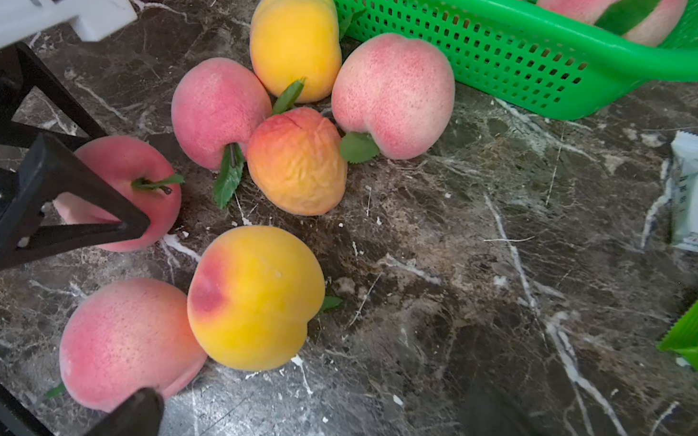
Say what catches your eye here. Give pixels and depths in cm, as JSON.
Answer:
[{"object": "dark veined marble tabletop", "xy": [428, 331], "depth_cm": 23.2}, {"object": "red blush", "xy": [210, 295], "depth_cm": 16.7}, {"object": "wrinkled orange-red peach", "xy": [298, 161], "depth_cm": 20.1}, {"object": "bright green perforated plastic basket", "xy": [503, 50], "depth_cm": 22.6}, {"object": "stemmed pink peach", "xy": [136, 159], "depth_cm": 20.2}, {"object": "rounded pink peach", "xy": [129, 343], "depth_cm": 16.3}]

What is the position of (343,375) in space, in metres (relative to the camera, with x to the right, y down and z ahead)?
(-0.005, 0.102, 0.223)

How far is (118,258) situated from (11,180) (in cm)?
13.1

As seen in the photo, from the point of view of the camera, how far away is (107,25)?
0.152 m

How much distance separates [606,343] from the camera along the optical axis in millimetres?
230

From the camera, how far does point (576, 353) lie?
228mm

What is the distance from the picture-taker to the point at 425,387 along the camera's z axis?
8.71 inches

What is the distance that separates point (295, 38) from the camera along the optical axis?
0.220 metres

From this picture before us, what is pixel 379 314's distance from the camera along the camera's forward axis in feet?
0.771

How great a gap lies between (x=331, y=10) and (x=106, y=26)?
0.143 meters

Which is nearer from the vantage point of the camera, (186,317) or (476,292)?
(186,317)

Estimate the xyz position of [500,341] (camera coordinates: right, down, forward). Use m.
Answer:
(0.100, 0.078, 0.230)

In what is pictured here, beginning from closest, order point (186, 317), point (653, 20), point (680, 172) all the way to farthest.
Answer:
point (186, 317)
point (653, 20)
point (680, 172)

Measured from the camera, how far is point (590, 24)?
235 millimetres

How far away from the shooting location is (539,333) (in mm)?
231

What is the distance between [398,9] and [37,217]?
0.819 ft

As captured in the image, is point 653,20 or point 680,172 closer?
point 653,20

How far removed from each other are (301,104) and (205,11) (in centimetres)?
16.4
